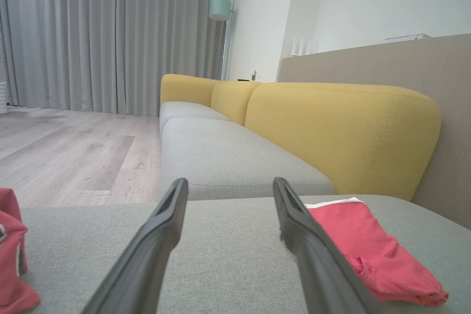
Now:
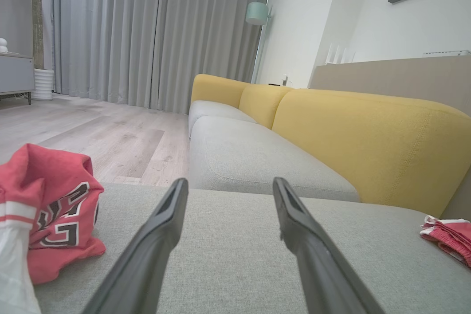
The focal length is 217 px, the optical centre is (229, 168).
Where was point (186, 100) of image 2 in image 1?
[156, 102]
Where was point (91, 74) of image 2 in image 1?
[49, 82]
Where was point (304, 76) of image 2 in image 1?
[272, 69]
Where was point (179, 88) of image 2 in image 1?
[147, 90]
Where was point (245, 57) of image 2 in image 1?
[212, 54]
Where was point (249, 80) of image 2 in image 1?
[218, 77]
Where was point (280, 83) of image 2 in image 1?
[249, 78]
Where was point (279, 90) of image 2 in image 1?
[249, 85]
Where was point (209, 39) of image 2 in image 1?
[174, 38]
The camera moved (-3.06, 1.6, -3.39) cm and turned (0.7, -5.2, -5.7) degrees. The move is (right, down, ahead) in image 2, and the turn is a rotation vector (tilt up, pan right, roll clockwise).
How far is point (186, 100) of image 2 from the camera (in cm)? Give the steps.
Same point in image 1: (156, 102)
Lens distortion: small
Corrected for the turn = (156, 102) rotated by (-0.7, 5.2, 5.7) degrees = (184, 101)
Parallax in x = 184 - 186 = -2 px, too small to triangulate
Depth by eye: about 345.1 cm
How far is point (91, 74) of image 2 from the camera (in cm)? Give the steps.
Same point in image 1: (49, 82)
Lens distortion: too large to triangulate
Depth by eye: about 307.7 cm
